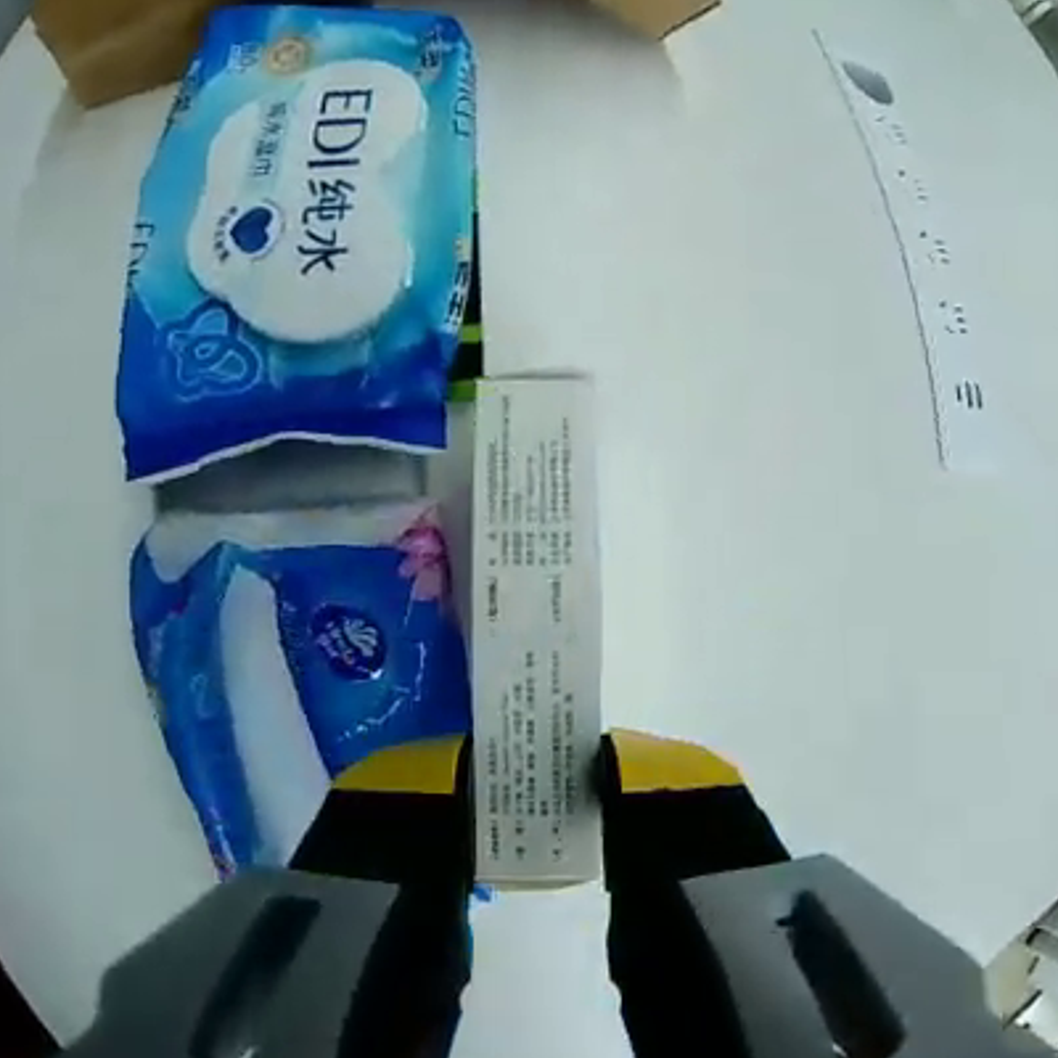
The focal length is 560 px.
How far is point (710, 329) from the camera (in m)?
0.201
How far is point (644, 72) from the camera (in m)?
0.208
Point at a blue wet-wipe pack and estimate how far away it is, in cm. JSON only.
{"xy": [305, 226], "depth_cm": 14.1}
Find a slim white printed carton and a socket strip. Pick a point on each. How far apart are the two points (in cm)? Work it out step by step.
Slim white printed carton: at (535, 622), depth ≈ 11.4 cm
Socket strip: at (913, 239), depth ≈ 22.8 cm
Offset across the image ≈ 26.1 cm
Depth offset = 22.8 − 11.4 = 11.4 cm
Total distance = √(offset across the image² + depth offset²) = √(26.1² + 11.4²) = 28.5 cm
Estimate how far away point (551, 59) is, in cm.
20.0
